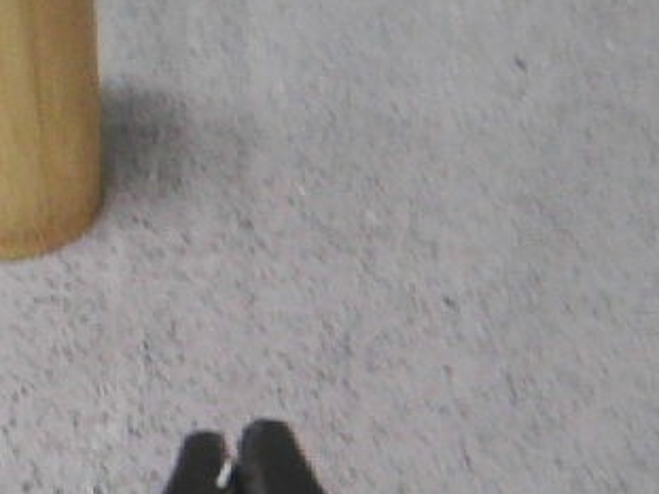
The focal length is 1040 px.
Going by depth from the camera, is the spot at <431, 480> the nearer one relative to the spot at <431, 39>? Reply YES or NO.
YES.
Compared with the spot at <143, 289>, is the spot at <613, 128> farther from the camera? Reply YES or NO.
YES.
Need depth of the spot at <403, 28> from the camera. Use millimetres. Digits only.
541
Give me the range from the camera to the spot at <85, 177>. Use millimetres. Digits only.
391
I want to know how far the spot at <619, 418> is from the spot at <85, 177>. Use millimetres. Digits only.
211
